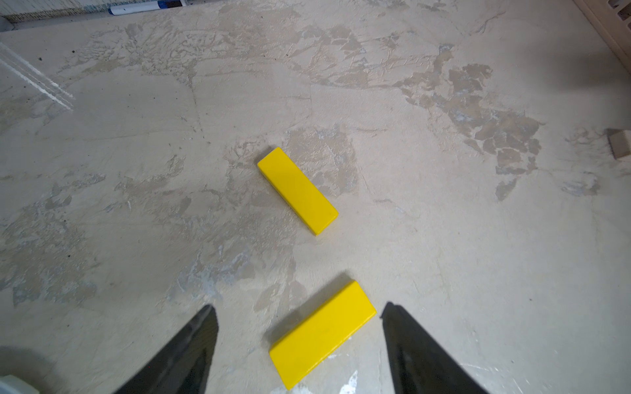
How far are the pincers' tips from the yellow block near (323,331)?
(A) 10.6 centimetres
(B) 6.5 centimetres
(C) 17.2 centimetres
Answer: (A)
